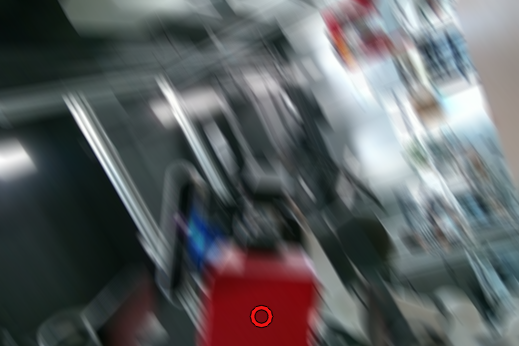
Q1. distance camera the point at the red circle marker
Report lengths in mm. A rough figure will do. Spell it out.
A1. one hundred fifty-eight millimetres

